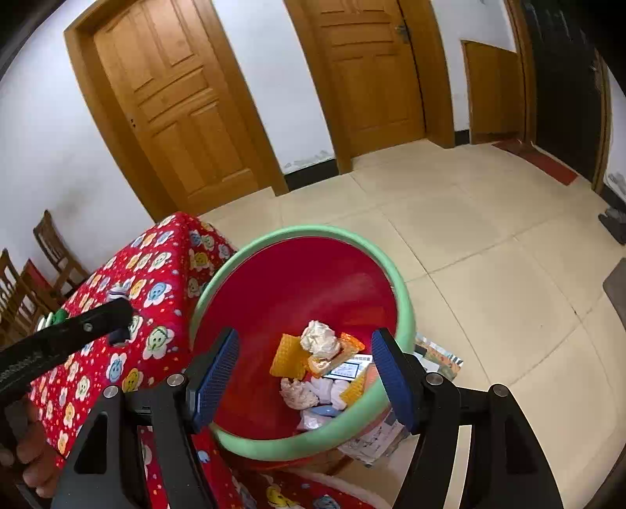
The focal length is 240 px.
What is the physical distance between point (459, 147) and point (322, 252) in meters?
1.846

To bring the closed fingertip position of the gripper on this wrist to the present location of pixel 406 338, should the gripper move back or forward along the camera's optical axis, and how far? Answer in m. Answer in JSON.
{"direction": "forward", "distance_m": 0.027}

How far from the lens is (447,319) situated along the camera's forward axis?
67.2 cm

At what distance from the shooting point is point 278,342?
382 mm

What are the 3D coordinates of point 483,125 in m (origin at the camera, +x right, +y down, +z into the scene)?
(1.417, -1.147, 1.302)

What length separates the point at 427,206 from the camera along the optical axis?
107.8 centimetres

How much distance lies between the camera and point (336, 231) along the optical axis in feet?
0.847

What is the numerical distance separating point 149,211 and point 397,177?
5.454 ft

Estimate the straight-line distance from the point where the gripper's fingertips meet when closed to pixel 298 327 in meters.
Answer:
0.269

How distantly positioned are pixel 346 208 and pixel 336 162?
42.6 cm

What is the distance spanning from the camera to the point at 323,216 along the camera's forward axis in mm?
1253

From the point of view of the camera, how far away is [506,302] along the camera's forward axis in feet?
2.035

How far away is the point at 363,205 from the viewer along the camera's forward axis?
4.001 feet

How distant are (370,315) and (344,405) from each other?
0.145m

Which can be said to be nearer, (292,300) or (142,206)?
(292,300)

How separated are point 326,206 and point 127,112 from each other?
155.4 centimetres

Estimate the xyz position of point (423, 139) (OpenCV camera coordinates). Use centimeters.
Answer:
(95.6, -104.9, 162.6)

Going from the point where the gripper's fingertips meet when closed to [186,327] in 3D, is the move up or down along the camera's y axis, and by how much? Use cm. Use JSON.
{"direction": "down", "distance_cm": 2.3}

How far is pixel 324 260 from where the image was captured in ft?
0.965

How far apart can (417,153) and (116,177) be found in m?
2.120

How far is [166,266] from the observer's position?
0.275 meters

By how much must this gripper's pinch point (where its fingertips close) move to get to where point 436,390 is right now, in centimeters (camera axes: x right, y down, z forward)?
(4.2, 0.5, -6.3)

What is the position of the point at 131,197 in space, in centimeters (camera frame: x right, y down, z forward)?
(-122.2, -48.4, 130.7)

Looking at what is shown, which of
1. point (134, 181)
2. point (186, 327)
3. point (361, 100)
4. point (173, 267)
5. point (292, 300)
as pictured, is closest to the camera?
point (186, 327)

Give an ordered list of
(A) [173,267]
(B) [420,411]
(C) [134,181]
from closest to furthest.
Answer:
(B) [420,411], (A) [173,267], (C) [134,181]

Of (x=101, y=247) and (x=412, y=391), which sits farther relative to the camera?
(x=101, y=247)
